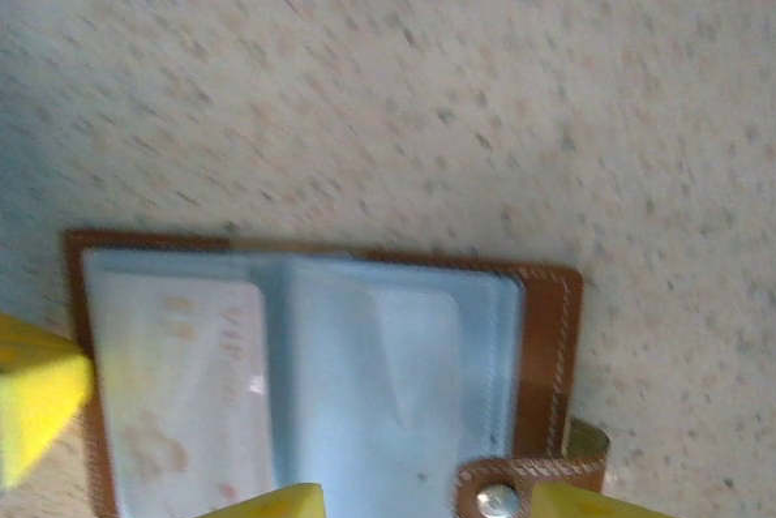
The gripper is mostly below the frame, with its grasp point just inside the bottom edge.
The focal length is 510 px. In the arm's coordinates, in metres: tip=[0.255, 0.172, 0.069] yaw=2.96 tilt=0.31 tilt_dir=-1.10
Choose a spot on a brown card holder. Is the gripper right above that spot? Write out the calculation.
Brown card holder: at (549, 453)
Where the gripper would land: (458, 409)
Error right in the image ≈ 0.025 m
Error up in the image ≈ -0.012 m
Image right, in the arm's axes = (cos(yaw), sin(yaw)) = (cos(2.96), sin(2.96)) = (-0.984, 0.181)
Image up, in the arm's axes = (-sin(yaw), cos(yaw)) = (-0.181, -0.984)
Move = error right × image right + error up × image up = 0.025 × (-0.984, 0.181) + (-0.012) × (-0.181, -0.984) = (-0.022, 0.016) m
Goal = tip + move = (0.255, 0.172) + (-0.022, 0.016) = (0.233, 0.188) m
Distance to move = √((-0.022)² + 0.016²) = 0.027 m
Lined up (within 0.02 m)? 0.027 ≥ 0.02, so no
